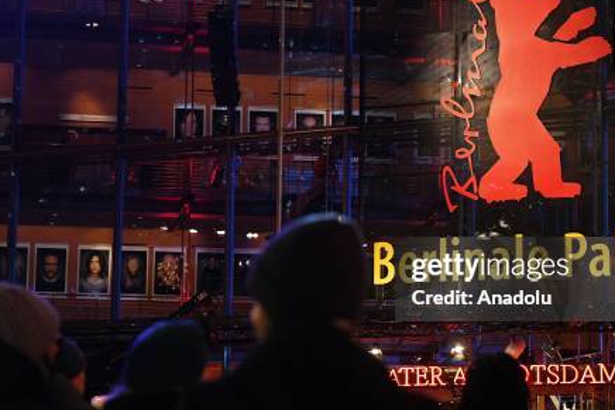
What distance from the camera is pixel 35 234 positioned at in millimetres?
26786

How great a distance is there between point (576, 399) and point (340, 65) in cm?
698

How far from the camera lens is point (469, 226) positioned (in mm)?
18132

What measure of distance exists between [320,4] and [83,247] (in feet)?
23.2

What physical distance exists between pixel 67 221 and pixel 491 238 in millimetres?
10477

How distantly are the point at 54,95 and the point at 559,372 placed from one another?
1209cm

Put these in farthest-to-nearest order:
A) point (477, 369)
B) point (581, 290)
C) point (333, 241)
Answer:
point (581, 290), point (477, 369), point (333, 241)

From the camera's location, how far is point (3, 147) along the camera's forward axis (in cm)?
2664

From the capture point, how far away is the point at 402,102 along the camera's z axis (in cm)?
1939

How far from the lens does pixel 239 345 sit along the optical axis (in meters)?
21.5

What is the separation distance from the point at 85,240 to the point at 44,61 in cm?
360

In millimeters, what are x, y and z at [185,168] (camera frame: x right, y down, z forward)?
(-2118, -637, 23759)

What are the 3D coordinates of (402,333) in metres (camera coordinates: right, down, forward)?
(1.39, 1.87, 20.01)

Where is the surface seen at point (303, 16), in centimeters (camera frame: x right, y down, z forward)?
(-6, -334, 2412)

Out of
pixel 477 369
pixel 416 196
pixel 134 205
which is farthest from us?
pixel 134 205

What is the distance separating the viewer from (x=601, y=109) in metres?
18.6

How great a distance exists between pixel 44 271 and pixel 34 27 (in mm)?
4923

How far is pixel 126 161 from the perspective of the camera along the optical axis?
72.3 ft

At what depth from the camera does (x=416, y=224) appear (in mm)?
20824

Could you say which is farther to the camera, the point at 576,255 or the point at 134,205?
the point at 134,205

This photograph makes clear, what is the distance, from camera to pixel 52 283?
86.8 ft

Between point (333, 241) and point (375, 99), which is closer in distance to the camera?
point (333, 241)
